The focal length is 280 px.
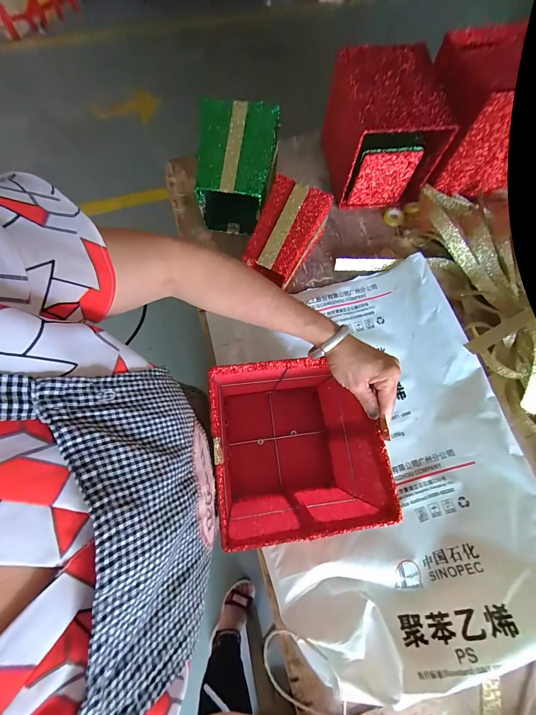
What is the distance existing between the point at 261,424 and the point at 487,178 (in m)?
0.814

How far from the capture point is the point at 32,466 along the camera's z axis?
0.148 m

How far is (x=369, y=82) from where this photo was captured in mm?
582

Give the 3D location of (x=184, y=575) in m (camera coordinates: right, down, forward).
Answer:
(-0.062, 0.161, 0.210)

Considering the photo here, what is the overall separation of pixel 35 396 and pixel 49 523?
6.7cm

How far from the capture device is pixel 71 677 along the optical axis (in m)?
0.141

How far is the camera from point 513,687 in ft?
1.611

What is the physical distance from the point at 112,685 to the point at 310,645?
44.9 centimetres

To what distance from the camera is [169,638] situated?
0.616ft

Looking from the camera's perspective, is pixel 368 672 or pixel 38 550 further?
pixel 368 672

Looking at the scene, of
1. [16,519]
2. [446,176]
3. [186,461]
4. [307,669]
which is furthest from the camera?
[446,176]

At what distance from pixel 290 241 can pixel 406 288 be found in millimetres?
293

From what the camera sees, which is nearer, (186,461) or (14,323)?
(14,323)

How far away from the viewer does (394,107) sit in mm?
573

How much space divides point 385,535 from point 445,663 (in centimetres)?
18.1

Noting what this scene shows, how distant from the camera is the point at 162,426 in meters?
0.221

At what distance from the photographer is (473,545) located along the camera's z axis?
1.681 ft

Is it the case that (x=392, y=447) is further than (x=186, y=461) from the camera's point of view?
Yes

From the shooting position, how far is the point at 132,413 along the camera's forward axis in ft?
0.666

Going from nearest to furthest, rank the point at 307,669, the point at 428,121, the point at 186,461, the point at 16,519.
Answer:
the point at 16,519 < the point at 186,461 < the point at 307,669 < the point at 428,121

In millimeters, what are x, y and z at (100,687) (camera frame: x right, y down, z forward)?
(-85, 166, 143)

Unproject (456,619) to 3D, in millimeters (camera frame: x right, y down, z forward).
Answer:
(313, 435, 472)

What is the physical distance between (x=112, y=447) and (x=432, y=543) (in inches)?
23.89
